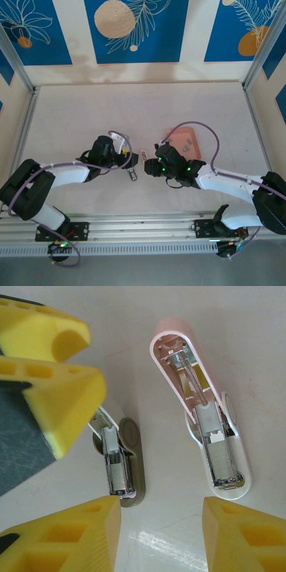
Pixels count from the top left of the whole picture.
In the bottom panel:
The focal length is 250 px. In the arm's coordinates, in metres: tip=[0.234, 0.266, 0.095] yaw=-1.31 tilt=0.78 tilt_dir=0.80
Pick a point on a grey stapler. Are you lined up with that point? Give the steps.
Grey stapler: at (127, 463)
Spot straight below the gripper: (213, 491)
Gap right in the picture ~ -0.064 m
Gap up in the picture ~ 0.017 m
Picture right, in the arm's axes = (cos(yaw), sin(yaw)) = (cos(-1.31), sin(-1.31)) = (0.258, -0.966)
Picture up, in the arm's axes = (-sin(yaw), cos(yaw)) = (0.966, 0.258)
Move = gap right * picture right + gap up * picture up = -0.064 * (0.258, -0.966) + 0.017 * (0.966, 0.258) = (0.000, 0.066) m
Target = tip + move = (0.234, 0.266) + (0.000, 0.066) = (0.234, 0.332) m
Distance to move = sqrt(0.000**2 + 0.066**2) = 0.066 m
Lined up (within 0.02 m)? 0.066 >= 0.02, so no
